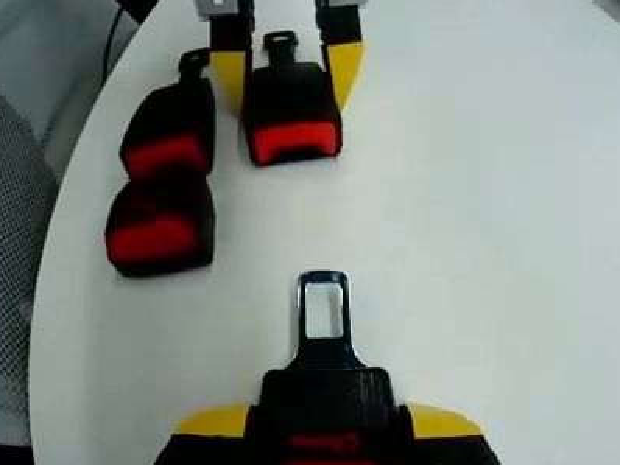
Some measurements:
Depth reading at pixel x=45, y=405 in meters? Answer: 0.117 metres
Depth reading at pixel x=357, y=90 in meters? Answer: 0.235 metres
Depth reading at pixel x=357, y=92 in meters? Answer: 0.234 metres
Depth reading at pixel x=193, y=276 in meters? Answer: 0.157 metres
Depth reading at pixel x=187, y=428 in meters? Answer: 0.080 metres
